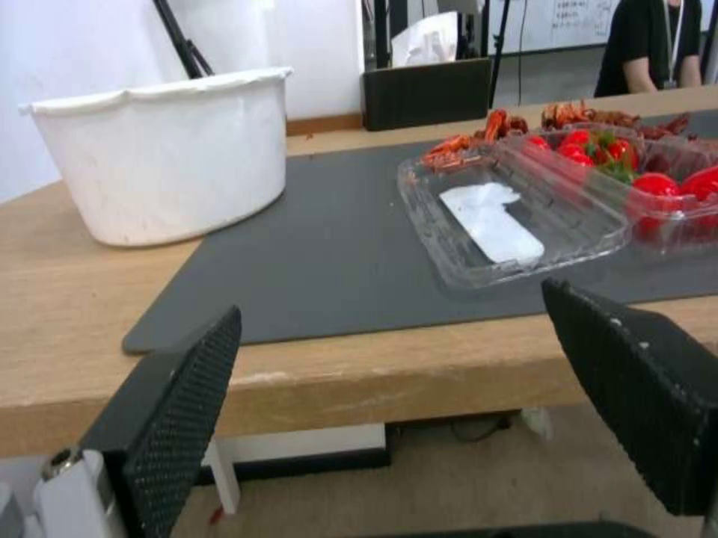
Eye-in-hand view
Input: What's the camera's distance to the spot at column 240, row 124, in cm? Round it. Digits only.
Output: 30
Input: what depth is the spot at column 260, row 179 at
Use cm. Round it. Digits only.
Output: 34
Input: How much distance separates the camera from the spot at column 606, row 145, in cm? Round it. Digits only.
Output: 30
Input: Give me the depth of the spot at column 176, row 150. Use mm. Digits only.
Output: 280
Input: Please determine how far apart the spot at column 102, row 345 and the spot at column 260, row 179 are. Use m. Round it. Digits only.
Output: 0.18
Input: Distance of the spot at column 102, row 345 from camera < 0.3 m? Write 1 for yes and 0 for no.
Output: 1
